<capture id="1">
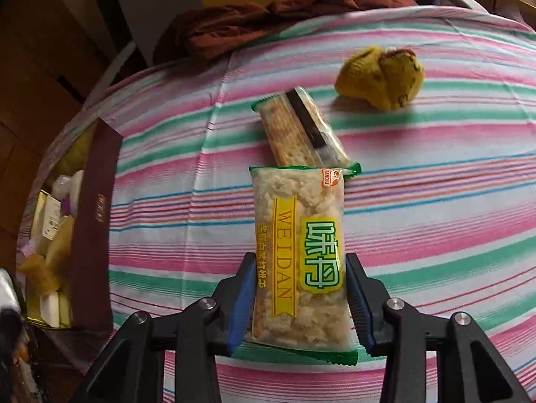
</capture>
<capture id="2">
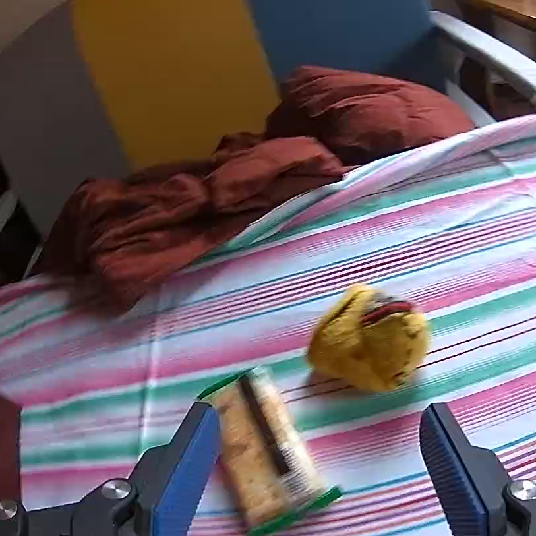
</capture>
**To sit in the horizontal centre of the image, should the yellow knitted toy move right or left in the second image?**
left

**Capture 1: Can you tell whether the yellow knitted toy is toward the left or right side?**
right

